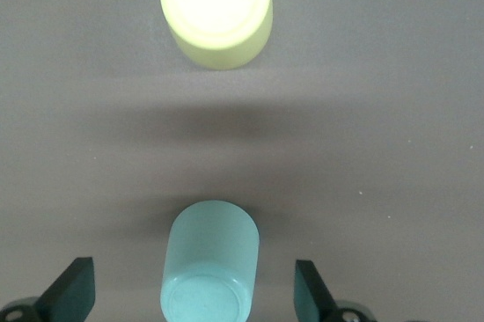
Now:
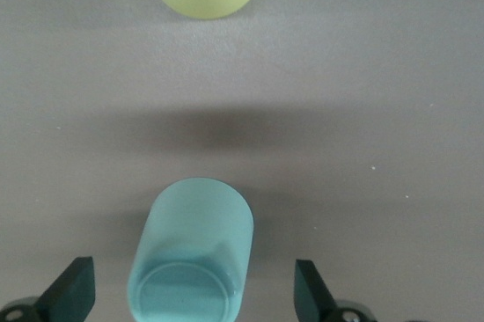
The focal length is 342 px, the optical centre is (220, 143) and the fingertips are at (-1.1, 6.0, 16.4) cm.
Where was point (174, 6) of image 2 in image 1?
[194, 60]
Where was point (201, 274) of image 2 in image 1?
[217, 284]
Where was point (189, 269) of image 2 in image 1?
[209, 280]
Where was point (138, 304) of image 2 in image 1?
[169, 309]
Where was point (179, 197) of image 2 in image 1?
[196, 218]
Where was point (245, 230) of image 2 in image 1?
[252, 244]
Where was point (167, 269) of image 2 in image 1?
[192, 281]
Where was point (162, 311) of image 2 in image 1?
[188, 313]
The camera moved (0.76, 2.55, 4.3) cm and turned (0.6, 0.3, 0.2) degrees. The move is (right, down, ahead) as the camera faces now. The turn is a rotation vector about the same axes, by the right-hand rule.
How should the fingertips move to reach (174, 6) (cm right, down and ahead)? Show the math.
In image 1: (194, 60)
Lens distortion: small
Without the rotation = (194, 60) rotated by (-0.6, -0.3, -0.2) degrees = (192, 64)
Shift in y = 64 - 6 = 58 px
Pixels from centre = 64 - 143 = -79 px
Depth = (focal length · move down - pixels from centre · move ahead) / shift = (342 · 2.55 - (-79) · 4.3) / 58 = (872.1 - (-339.7)) / 58 = 1211.8 / 58 = 20.9 cm
Right of the camera = (x - centre x) · depth / focal length = (174 - 220) · 20.9 / 342 = -2.8 cm
Down from the camera = (y - centre y) · depth / focal length = (6 - 143) · 20.9 / 342 = -8.4 cm
Offset = (right, down, depth) - fingertips = (-2.8, -8.4, 20.9) - (-1.1, 6.0, 16.4) = (-1.7, -14.4, 4.5) cm
Between the fingers? no
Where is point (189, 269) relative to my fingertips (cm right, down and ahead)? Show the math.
In image 1: (209, 280)
Lens distortion: small
Without the rotation = (209, 280) rotated by (-0.6, -0.3, -0.2) degrees = (208, 284)
Shift in x = 208 - 189 = 19 px
Pixels from centre = 208 - 220 = -12 px
Depth = (focal length · move right - pixels from centre · move ahead) / shift = (342 · 0.76 - (-12) · 4.3) / 19 = (259.92 - (-51.6)) / 19 = 311.52 / 19 = 16.4 cm
Right of the camera = (x - centre x) · depth / focal length = (189 - 220) · 16.4 / 342 = -1.5 cm
Down from the camera = (y - centre y) · depth / focal length = (269 - 143) · 16.4 / 342 = 6.0 cm
Offset = (right, down, depth) - fingertips = (-1.5, 6.0, 16.4) - (-1.1, 6.0, 16.4) = (-0.4, 0.0, 0.0) cm
Between the fingers? yes
